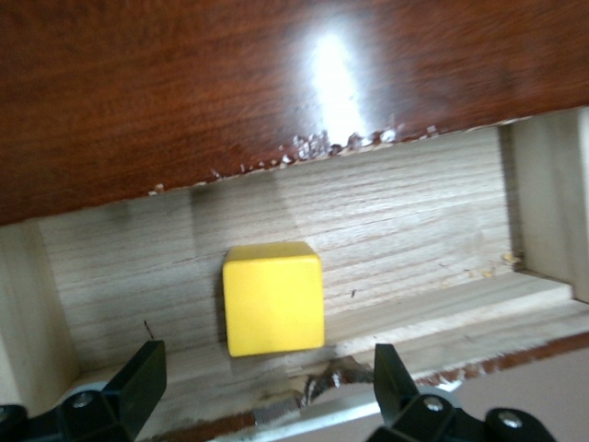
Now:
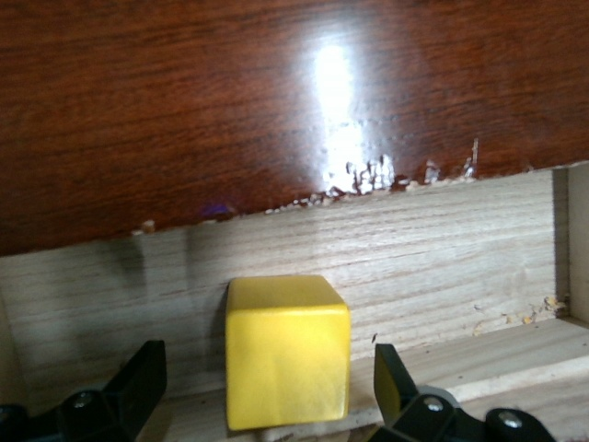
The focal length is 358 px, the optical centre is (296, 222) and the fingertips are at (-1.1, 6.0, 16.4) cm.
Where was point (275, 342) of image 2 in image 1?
[262, 286]
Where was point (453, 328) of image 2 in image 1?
[422, 283]
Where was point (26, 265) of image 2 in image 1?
[68, 242]
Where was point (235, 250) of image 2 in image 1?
[231, 224]
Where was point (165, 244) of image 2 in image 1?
[175, 221]
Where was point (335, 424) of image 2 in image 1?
[317, 356]
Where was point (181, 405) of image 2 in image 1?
[196, 352]
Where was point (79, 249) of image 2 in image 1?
[112, 216]
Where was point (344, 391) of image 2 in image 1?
[320, 325]
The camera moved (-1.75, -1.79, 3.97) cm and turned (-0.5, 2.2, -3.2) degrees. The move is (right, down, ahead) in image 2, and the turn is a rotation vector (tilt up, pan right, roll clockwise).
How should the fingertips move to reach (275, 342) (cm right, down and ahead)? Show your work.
In image 1: (262, 286)
Lens distortion: small
Corrected for the turn = (262, 286) rotated by (0.5, -2.2, 3.2) degrees = (245, 281)
Parallax in y = 281 - 342 = -61 px
Pixels from centre = 281 - 222 = 59 px
Depth = (focal length × move down - pixels from centre × move ahead) / parallax = (358 × (-1.79) - 59 × 3.97) / (-61) = (-640.82 - 234.23) / (-61) = -875.05 / (-61) = 14.3 cm
Right of the camera = (x - centre x) × depth / focal length = (275 - 296) × 14.3 / 358 = -0.8 cm
Down from the camera = (y - centre y) × depth / focal length = (342 - 222) × 14.3 / 358 = 4.8 cm
From the fingertips = (right, down, depth) - fingertips = (-0.8, 4.8, 14.3) - (-1.1, 6.0, 16.4) = (0.3, -1.2, -2.1) cm
Would the fingertips close on that exact spot? maybe
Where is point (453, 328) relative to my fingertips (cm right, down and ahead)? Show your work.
In image 1: (422, 283)
Lens distortion: small
Corrected for the turn = (422, 283) rotated by (0.5, -2.2, 3.2) degrees = (403, 286)
Parallax in x = 403 - 453 = -50 px
Pixels from centre = 403 - 296 = 107 px
Depth = (focal length × move right - pixels from centre × move ahead) / parallax = (358 × (-1.75) - 107 × 3.97) / (-50) = (-626.5 - 424.79) / (-50) = -1051.29 / (-50) = 21.0 cm
Right of the camera = (x - centre x) × depth / focal length = (453 - 296) × 21.0 / 358 = 9.2 cm
Down from the camera = (y - centre y) × depth / focal length = (328 - 222) × 21.0 / 358 = 6.2 cm
From the fingertips = (right, down, depth) - fingertips = (9.2, 6.2, 21.0) - (-1.1, 6.0, 16.4) = (10.3, 0.2, 4.6) cm
Would the fingertips close on that exact spot? no
